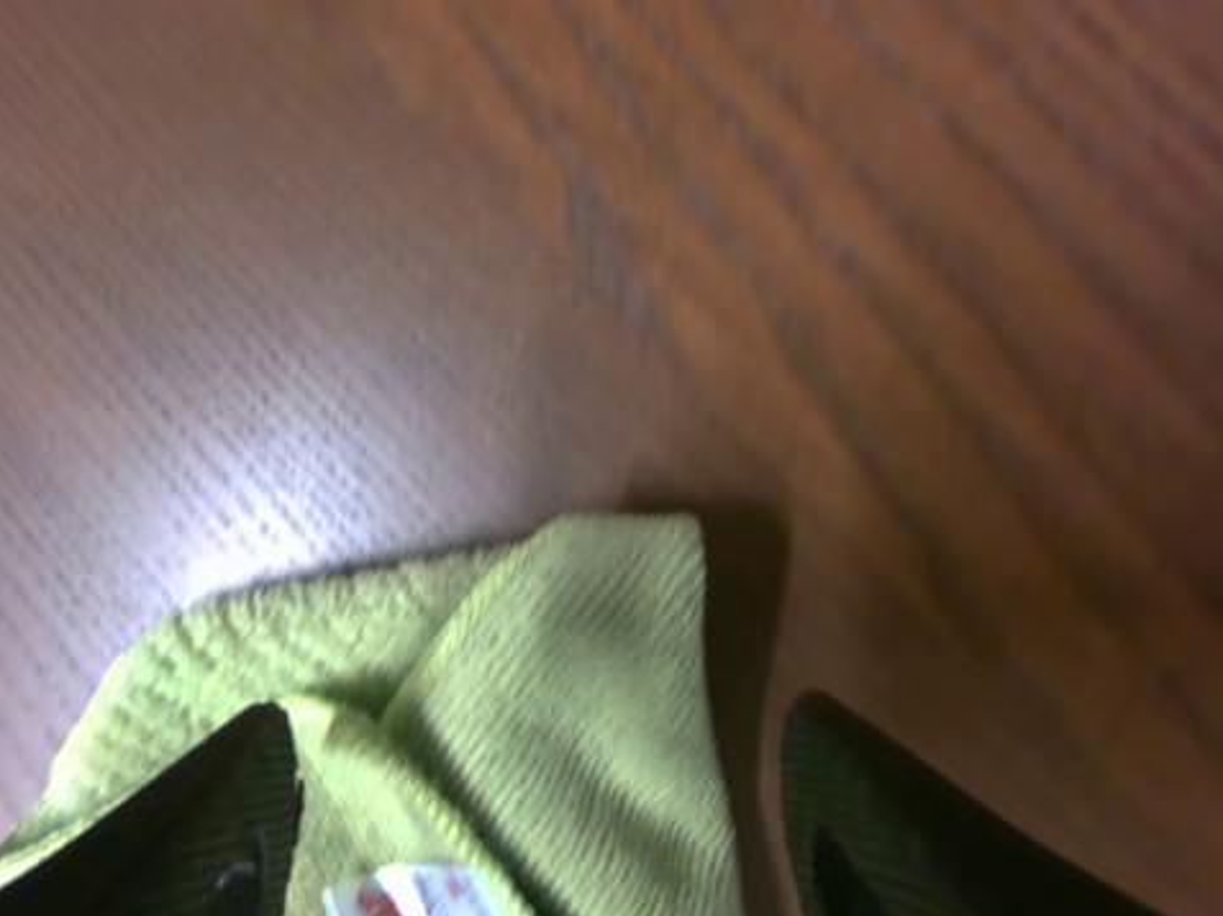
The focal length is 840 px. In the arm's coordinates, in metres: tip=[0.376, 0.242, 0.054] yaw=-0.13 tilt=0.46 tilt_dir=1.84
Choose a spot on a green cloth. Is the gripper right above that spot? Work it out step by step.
Green cloth: pixel (483, 676)
Going straight down, the gripper lands at: (577, 660)
Gap right in the picture ≈ -0.017 m
Gap up in the picture ≈ -0.004 m
Picture right, in the arm's axes = (cos(yaw), sin(yaw)) = (cos(-0.13), sin(-0.13)) = (0.992, -0.130)
Picture up, in the arm's axes = (-sin(yaw), cos(yaw)) = (0.130, 0.992)
Move = gap right × picture right + gap up × picture up = -0.017 × (0.992, -0.130) + (-0.004) × (0.130, 0.992) = (-0.017, -0.002) m
Goal = tip + move = (0.376, 0.242) + (-0.017, -0.002) = (0.359, 0.240) m
Distance to move = √((-0.017)² + (-0.002)²) = 0.017 m
Lined up (within 0.02 m)? 0.017 < 0.02, so yes
